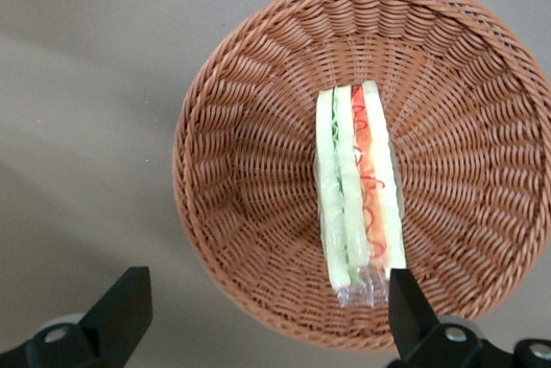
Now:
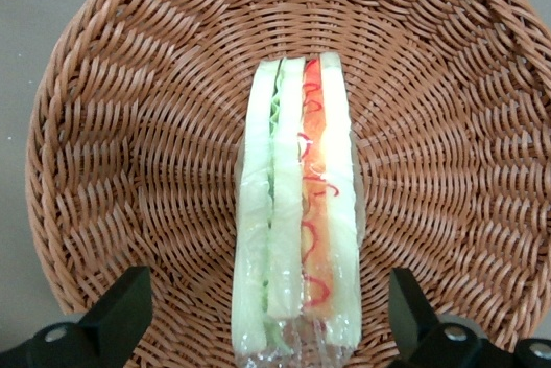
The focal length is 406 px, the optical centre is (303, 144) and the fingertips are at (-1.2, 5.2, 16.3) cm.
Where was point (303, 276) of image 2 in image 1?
[368, 241]
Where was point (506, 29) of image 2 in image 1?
[496, 53]
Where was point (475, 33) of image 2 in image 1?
[475, 54]
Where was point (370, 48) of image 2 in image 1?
[398, 70]
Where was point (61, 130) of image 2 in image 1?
[193, 157]
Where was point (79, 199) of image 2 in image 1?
[207, 199]
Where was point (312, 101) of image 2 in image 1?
[360, 121]
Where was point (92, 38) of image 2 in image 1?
[206, 94]
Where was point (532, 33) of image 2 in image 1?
[518, 55]
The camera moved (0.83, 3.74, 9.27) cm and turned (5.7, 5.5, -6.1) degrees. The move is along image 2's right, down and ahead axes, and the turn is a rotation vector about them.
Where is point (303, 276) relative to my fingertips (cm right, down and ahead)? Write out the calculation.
Match in image 1: (368, 241)
Lens distortion: small
Corrected for the turn = (368, 241) rotated by (-5.7, -5.5, 6.1) degrees = (317, 288)
Shift in x = 317 - 303 = 14 px
Pixels from centre = 317 - 303 = 14 px
Depth = (focal length * move right - pixels from centre * move ahead) / shift = (406 * 0.83 - 14 * 9.27) / 14 = (336.98 - 129.78) / 14 = 207.2 / 14 = 14.8 cm
Right of the camera = (x - centre x) * depth / focal length = (303 - 303) * 14.8 / 406 = 0.0 cm
Down from the camera = (y - centre y) * depth / focal length = (276 - 144) * 14.8 / 406 = 4.8 cm
Offset = (right, down, depth) - fingertips = (0.0, 4.8, 14.8) - (-1.2, 5.2, 16.3) = (1.2, -0.4, -1.5) cm
Is that point where the fingertips would close? yes
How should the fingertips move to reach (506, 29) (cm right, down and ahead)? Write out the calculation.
Match in image 1: (496, 53)
Lens distortion: small
Corrected for the turn = (496, 53) rotated by (-5.7, -5.5, 6.1) degrees = (454, 115)
Shift in y = 115 - 29 = 86 px
Pixels from centre = 115 - 144 = -29 px
Depth = (focal length * move down - pixels from centre * move ahead) / shift = (406 * 3.74 - (-29) * 9.27) / 86 = (1518.44 - (-268.83)) / 86 = 1787.27 / 86 = 20.8 cm
Right of the camera = (x - centre x) * depth / focal length = (506 - 303) * 20.8 / 406 = 10.4 cm
Down from the camera = (y - centre y) * depth / focal length = (29 - 144) * 20.8 / 406 = -5.9 cm
Offset = (right, down, depth) - fingertips = (10.4, -5.9, 20.8) - (-1.2, 5.2, 16.3) = (11.6, -11.1, 4.5) cm
Is that point where the fingertips would close? no
